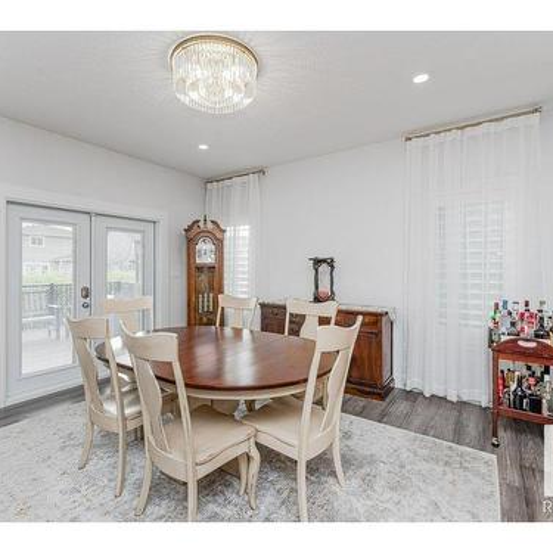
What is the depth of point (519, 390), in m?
2.57
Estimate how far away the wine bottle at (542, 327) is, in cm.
252.0
